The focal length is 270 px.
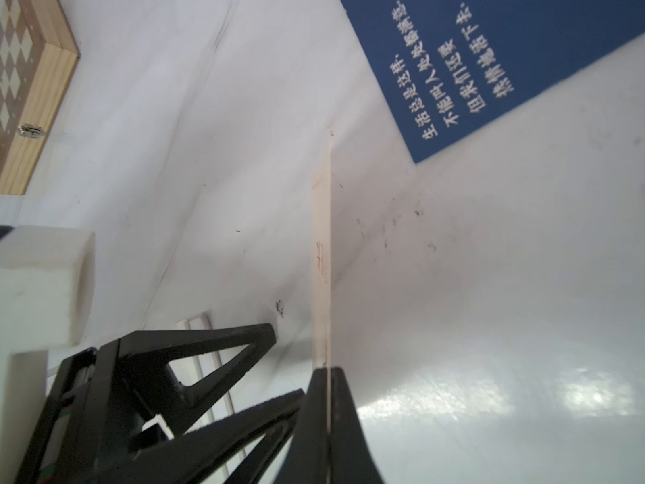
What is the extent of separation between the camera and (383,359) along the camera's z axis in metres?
0.15

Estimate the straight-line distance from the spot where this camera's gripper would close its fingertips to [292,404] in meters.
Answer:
0.03

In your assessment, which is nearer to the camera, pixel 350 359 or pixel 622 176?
pixel 622 176

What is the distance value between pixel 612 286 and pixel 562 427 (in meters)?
0.06

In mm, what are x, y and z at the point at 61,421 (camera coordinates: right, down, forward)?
(-104, 67, 112)

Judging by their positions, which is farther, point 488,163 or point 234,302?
point 234,302

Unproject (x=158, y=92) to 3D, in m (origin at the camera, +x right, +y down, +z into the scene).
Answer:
(-0.141, -0.120, 0.231)

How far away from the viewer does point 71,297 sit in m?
0.09

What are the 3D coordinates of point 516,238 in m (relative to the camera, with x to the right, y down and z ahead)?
(0.084, -0.002, 0.116)

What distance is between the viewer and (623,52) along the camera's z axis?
0.10 metres

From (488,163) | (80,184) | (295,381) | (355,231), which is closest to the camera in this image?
(488,163)

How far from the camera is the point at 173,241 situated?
0.23 meters

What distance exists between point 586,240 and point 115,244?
0.36m

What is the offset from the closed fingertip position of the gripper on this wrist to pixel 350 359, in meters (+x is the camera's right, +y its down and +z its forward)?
(0.014, 0.015, 0.061)

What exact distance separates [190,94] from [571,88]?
23.6 centimetres

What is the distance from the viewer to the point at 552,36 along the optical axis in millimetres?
105

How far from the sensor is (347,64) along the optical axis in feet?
0.48

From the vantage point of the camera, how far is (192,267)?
22.0 cm

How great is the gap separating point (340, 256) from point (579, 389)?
0.377 ft

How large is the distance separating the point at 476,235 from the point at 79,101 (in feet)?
1.34

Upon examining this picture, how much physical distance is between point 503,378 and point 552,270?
0.162 ft

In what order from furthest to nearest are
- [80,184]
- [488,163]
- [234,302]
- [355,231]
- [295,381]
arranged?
[80,184] > [234,302] > [295,381] > [355,231] > [488,163]

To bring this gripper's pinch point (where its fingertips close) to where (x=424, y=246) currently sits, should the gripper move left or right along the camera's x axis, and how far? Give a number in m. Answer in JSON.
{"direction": "right", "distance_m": 0.049}

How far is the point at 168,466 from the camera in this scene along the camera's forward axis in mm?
92

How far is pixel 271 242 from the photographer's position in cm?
18.0

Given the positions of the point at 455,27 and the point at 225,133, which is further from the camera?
the point at 225,133

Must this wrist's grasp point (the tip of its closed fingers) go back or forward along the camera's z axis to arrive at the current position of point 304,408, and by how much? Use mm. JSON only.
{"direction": "back", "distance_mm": 21}
